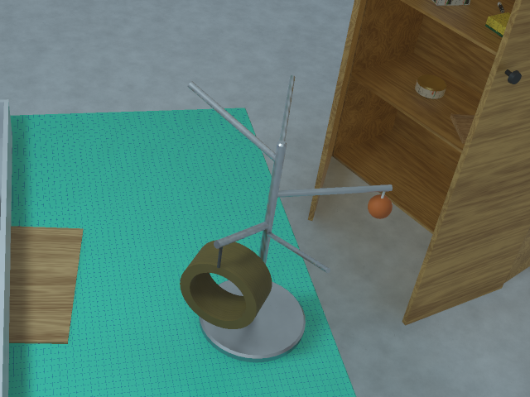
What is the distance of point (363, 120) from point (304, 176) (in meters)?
0.279

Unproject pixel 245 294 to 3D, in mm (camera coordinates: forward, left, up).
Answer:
(939, 23, -114)

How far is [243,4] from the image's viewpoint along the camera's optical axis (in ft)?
10.584

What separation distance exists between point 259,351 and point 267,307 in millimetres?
78

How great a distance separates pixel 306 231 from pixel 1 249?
127.5 cm

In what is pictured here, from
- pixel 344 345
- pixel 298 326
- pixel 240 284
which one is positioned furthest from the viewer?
pixel 344 345

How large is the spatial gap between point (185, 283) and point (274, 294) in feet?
0.589

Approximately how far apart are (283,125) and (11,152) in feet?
1.744

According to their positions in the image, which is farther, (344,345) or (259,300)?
(344,345)

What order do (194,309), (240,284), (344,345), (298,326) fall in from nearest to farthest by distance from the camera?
(240,284), (194,309), (298,326), (344,345)

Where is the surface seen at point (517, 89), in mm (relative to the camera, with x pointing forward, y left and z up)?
(1590, -507, 218)

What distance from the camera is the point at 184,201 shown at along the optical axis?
1258 mm

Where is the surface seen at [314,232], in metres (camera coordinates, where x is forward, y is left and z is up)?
(2.218, -0.138, -0.096)

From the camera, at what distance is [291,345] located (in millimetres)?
1044

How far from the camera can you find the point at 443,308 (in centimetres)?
203.8

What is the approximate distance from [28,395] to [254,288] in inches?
11.87

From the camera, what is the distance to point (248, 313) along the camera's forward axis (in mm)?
956

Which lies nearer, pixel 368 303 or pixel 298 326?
pixel 298 326

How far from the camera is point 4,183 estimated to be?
1126 mm

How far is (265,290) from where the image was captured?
0.962 metres

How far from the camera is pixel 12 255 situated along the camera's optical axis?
1.119 m

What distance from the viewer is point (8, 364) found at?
0.980 meters

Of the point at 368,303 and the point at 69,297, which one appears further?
the point at 368,303
